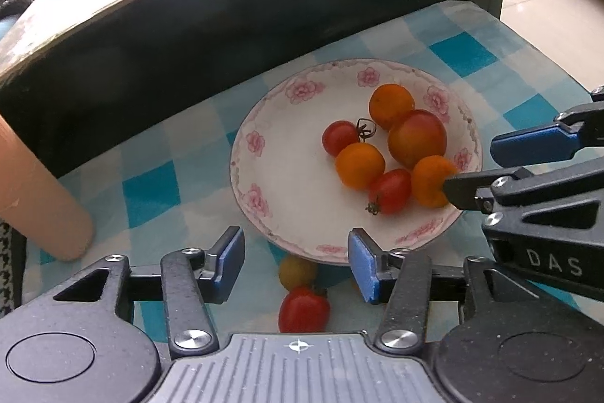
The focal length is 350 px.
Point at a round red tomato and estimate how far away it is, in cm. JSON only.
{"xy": [391, 190], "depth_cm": 22.0}
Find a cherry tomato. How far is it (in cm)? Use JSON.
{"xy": [305, 308], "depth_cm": 18.8}
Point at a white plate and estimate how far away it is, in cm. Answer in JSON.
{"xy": [290, 192], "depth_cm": 25.8}
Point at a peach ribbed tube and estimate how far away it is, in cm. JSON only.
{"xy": [34, 213], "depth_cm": 21.1}
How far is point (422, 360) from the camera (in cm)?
5.6
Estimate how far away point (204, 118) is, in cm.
33.6
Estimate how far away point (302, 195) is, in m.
0.256
